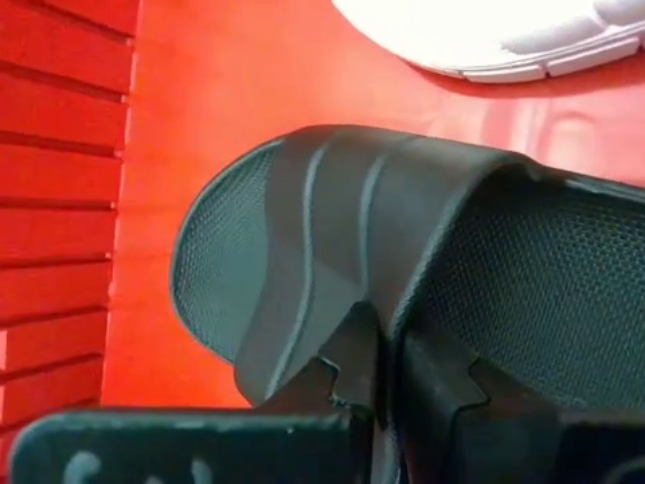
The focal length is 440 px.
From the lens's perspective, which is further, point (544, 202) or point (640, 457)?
point (544, 202)

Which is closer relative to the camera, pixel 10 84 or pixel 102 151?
pixel 10 84

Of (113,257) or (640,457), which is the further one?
(113,257)

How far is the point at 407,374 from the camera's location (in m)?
0.08

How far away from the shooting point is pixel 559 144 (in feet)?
0.45

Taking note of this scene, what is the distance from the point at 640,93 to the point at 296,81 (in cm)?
13.5

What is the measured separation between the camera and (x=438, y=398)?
6.4cm

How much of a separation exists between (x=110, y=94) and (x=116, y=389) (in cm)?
18.4

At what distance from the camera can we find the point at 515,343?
0.430ft

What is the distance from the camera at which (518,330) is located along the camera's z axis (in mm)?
130

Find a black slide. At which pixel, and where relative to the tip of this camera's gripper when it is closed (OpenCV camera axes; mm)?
[488,281], offset (35, -8, 21)

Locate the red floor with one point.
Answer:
(219, 81)

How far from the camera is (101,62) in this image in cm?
25.0

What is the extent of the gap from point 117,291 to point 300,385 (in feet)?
0.84

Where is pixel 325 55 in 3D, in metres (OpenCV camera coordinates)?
(0.002, -0.082, 0.192)

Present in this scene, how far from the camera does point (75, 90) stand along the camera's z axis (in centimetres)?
24.2

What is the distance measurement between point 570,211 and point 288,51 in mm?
144

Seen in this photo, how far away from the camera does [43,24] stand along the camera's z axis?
0.734 feet

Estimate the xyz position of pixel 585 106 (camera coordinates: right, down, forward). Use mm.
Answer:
(83, -43, 133)
